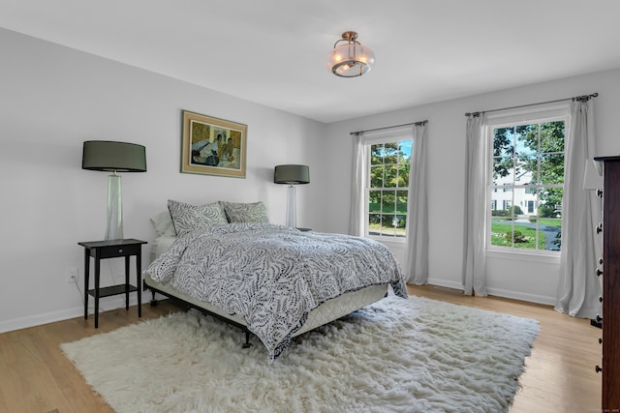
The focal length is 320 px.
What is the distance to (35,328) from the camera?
2.75 m

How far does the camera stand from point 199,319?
9.46ft

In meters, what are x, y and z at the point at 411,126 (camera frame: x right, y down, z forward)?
(1.46, -1.16, 4.68)

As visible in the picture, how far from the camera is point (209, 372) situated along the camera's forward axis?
2.00 m

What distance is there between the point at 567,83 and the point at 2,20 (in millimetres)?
5283

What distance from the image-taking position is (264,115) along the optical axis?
4707 mm

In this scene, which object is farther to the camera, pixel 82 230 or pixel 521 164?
pixel 521 164

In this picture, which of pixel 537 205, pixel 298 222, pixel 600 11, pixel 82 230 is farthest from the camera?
pixel 298 222

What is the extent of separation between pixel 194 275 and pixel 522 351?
2.58m

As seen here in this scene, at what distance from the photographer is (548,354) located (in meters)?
2.39

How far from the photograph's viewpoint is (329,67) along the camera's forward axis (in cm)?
264

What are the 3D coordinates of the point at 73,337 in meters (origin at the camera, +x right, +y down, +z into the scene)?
(-1.88, 1.04, 2.57)

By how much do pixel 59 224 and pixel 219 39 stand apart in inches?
86.5

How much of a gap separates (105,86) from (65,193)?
3.64ft

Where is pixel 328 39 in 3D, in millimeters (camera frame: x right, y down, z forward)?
(161, -1425, 2758)

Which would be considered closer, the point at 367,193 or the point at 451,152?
the point at 451,152

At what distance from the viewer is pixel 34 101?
2.80 metres

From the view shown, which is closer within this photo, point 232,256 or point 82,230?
point 232,256

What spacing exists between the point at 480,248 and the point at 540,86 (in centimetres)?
197

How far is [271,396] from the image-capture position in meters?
1.78

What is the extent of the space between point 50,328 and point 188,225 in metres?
1.39

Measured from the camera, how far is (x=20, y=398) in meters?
1.77

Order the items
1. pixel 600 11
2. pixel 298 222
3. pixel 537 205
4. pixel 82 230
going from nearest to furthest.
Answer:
pixel 600 11
pixel 82 230
pixel 537 205
pixel 298 222
